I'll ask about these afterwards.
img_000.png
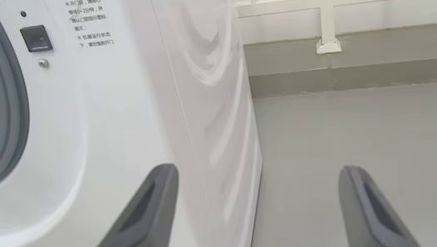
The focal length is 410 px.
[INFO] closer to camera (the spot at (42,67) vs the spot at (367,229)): The spot at (367,229)
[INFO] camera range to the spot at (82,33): 337 mm
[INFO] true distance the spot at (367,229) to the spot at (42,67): 361 mm
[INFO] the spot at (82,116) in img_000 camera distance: 385 mm
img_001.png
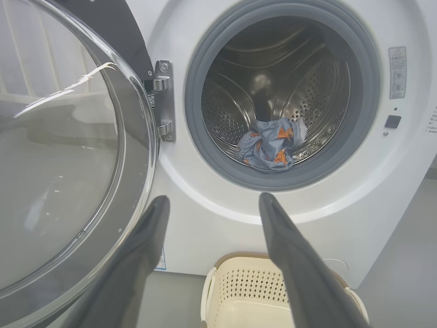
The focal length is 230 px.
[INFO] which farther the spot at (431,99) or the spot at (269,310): The spot at (269,310)
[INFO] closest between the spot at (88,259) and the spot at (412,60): The spot at (88,259)
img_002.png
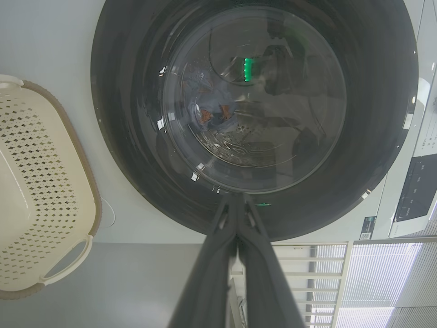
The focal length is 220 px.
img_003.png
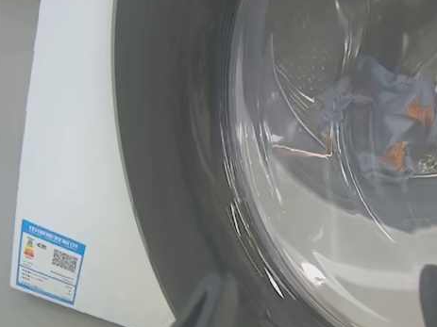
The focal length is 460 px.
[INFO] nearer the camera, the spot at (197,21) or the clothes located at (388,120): The spot at (197,21)
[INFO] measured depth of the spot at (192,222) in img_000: 429 mm
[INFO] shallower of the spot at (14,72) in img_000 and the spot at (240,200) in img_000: The spot at (14,72) in img_000
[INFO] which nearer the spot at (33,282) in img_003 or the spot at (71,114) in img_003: The spot at (71,114) in img_003
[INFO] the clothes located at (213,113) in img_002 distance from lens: 390 mm
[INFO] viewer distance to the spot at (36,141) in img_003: 485 mm
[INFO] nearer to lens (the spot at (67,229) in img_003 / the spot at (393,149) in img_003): The spot at (393,149) in img_003
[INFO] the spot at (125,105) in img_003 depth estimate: 401 mm
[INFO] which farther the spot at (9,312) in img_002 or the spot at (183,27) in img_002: The spot at (9,312) in img_002
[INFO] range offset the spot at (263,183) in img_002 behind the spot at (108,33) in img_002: 88 mm
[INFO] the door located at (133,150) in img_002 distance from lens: 397 mm
